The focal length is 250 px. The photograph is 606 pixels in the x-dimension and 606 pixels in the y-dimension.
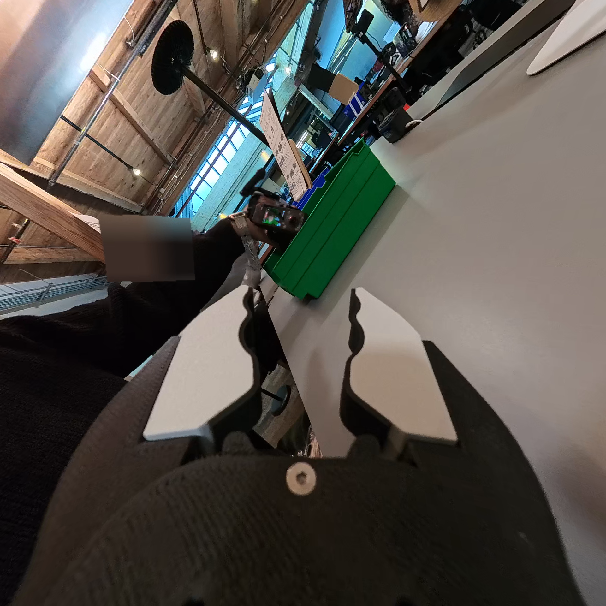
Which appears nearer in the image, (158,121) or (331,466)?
(331,466)

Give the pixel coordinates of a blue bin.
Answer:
[316, 185]

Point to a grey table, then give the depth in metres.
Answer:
[491, 262], 0.196 metres

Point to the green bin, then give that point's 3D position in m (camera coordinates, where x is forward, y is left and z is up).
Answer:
[331, 229], at (0.456, -0.051, 0.132)

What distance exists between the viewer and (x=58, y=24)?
169.1cm

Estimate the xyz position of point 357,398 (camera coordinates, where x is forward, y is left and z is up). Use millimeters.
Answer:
(71, -15, -27)

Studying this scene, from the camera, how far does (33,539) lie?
0.190 meters

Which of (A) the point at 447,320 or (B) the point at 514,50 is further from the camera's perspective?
(B) the point at 514,50

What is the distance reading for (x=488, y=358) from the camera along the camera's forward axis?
0.513 feet

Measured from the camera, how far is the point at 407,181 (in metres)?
0.441

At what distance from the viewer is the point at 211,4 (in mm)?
4004

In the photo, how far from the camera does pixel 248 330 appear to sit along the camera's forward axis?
10.1 cm

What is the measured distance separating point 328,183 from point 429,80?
2.147 meters

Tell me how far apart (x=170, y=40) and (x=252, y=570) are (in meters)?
2.284

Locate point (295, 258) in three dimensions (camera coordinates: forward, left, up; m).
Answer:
(0.446, 0.013, 0.079)

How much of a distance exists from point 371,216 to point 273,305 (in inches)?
16.53

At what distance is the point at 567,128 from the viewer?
0.210 meters

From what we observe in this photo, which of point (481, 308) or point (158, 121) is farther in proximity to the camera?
point (158, 121)

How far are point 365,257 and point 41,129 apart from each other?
102.86 inches

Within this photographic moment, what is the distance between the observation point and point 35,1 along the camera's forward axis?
1.644m
